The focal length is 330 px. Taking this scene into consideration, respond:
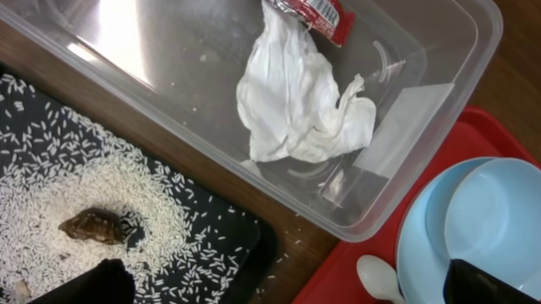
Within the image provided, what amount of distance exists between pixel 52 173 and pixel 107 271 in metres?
0.229

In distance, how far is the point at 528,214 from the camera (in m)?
0.324

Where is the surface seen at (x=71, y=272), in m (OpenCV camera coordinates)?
(-0.165, 0.100, 0.275)

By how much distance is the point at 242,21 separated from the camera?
0.283m

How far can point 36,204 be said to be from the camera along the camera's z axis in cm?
27.0

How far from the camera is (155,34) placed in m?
0.275

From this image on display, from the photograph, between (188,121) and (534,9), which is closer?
(188,121)

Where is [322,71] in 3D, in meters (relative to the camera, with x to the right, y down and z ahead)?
(0.044, -0.068, 0.278)

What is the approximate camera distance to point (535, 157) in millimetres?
335

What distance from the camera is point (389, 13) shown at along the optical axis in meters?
0.289

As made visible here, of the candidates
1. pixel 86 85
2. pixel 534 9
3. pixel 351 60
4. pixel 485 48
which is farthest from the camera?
pixel 534 9

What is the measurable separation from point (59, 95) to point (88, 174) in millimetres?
67

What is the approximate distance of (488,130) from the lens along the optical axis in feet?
1.036

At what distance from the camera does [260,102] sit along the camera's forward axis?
27.5cm

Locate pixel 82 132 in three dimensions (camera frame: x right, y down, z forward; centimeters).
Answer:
(-15.2, -1.5, 27.3)

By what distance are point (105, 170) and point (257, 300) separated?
177mm

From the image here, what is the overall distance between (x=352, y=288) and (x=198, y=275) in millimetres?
147

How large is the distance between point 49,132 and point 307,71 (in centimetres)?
21.4

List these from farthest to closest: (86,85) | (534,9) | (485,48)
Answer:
(534,9), (86,85), (485,48)

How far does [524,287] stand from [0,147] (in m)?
0.509

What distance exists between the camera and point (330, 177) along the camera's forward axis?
0.971 feet

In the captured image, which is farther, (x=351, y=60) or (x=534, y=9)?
(x=534, y=9)

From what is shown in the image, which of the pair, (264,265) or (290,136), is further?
(264,265)
